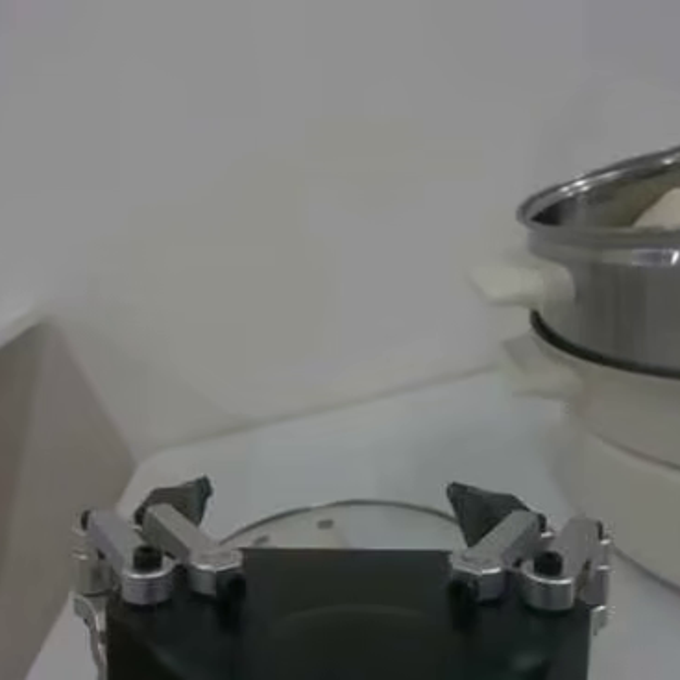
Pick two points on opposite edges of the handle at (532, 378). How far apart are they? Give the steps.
True size: about 2.9 cm
Edges: (519, 394), (550, 357)
Size in pixels = sqrt((550 - 519)^2 + (394 - 357)^2) = 48 px
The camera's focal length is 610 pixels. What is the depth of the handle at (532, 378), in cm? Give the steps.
Distance from the camera = focal length * true size / size in pixels = 610 * 2.9 / 48 = 36.9 cm
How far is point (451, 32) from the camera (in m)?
0.575
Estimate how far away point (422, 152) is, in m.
0.620
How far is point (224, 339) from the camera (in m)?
0.693
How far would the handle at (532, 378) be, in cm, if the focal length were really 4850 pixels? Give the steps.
Distance from the camera = focal length * true size / size in pixels = 4850 * 2.9 / 48 = 293.0 cm
